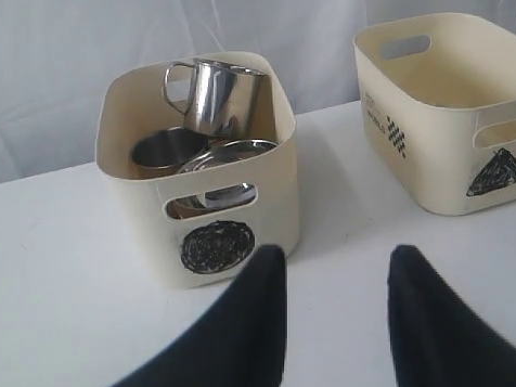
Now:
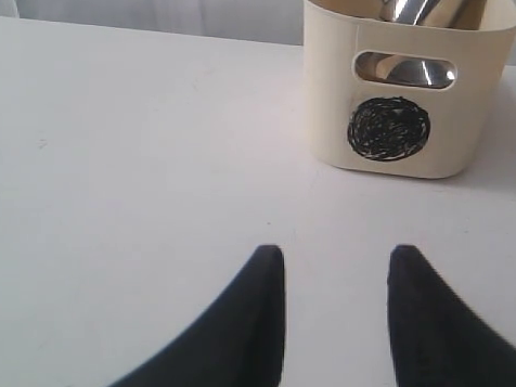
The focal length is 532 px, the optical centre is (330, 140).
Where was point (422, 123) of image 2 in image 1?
[244, 232]
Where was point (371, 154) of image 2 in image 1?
[210, 269]
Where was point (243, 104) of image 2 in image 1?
[80, 248]
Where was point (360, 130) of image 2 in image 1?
[193, 256]
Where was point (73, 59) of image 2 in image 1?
out of view
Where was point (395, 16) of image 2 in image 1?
[197, 125]
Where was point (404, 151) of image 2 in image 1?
[239, 256]
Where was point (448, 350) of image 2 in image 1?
on the gripper
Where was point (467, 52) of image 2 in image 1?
[258, 172]
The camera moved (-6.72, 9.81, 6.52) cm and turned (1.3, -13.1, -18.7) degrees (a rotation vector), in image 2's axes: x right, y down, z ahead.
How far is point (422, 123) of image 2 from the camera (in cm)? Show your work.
In image 1: (244, 232)
Lens distortion: small
With the camera's turn undone = (244, 232) rotated by (-1.3, 13.1, 18.7) degrees = (338, 230)
Disparity in y = 230 − 123 = 107 px
Pixels from centre = 230 − 140 = 90 px
Depth = (focal length × move down − pixels from centre × move ahead) ÷ disparity = (532 × 9.81 − 90 × 6.52) ÷ 107 = (5218.92 − 586.8) ÷ 107 = 4632.12 ÷ 107 = 43.3 cm
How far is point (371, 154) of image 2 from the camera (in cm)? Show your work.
In image 1: (210, 269)
Lens distortion: small
With the camera's turn undone = (210, 269) rotated by (-1.3, 13.1, 18.7) degrees = (296, 252)
Disparity in y = 252 − 154 = 98 px
Pixels from centre = 252 − 140 = 112 px
Depth = (focal length × move down − pixels from centre × move ahead) ÷ disparity = (532 × 9.81 − 112 × 6.52) ÷ 98 = (5218.92 − 730.24) ÷ 98 = 4488.68 ÷ 98 = 45.8 cm
